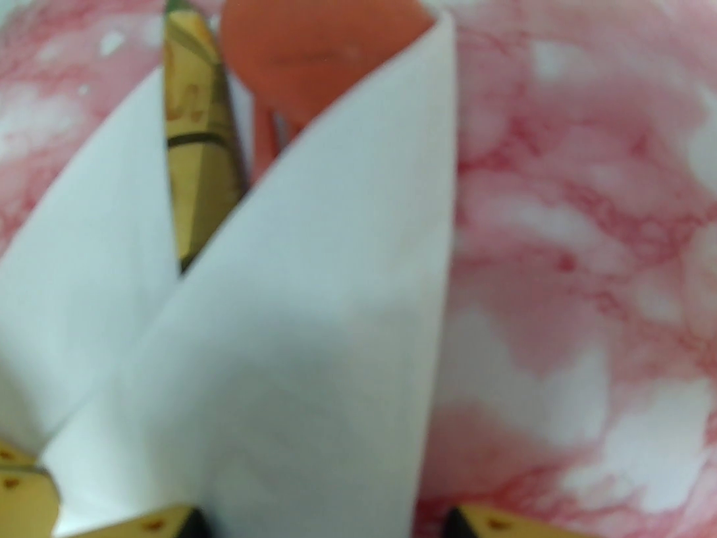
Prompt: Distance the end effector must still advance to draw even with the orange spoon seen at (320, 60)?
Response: about 27 millimetres

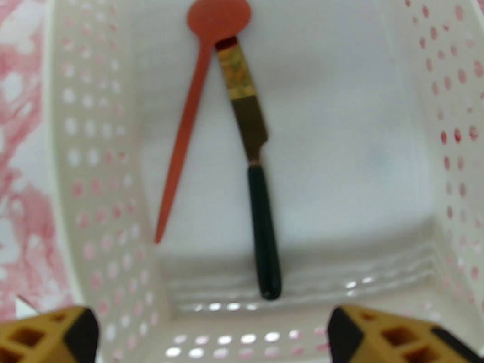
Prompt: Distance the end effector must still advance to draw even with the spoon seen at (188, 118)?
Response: about 127 millimetres

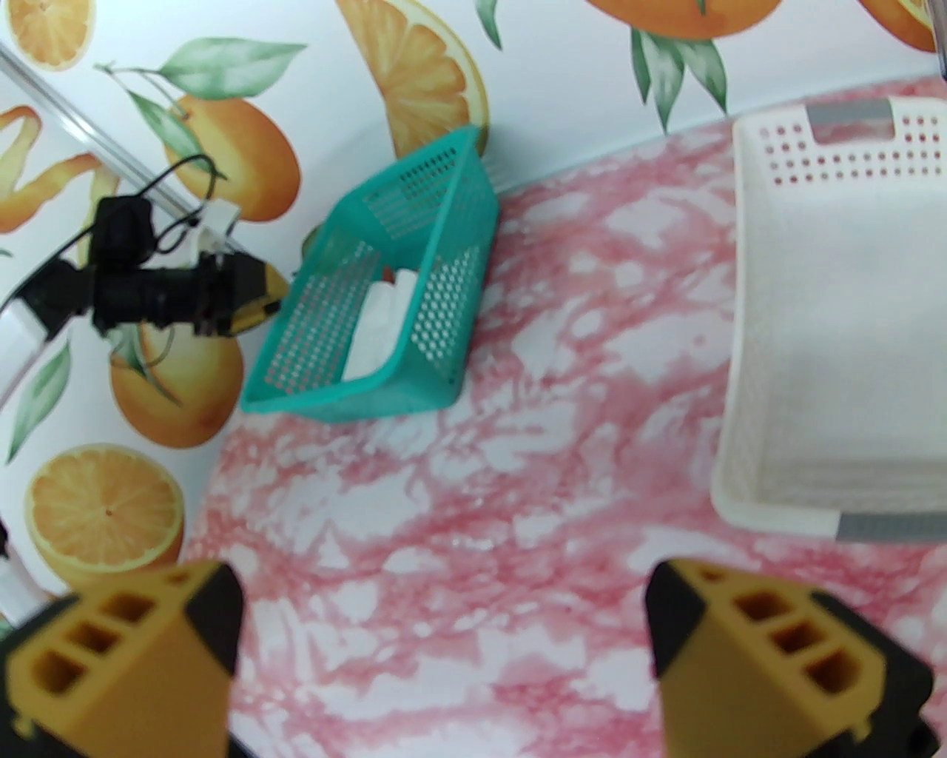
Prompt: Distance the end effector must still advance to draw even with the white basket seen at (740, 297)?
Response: about 155 millimetres

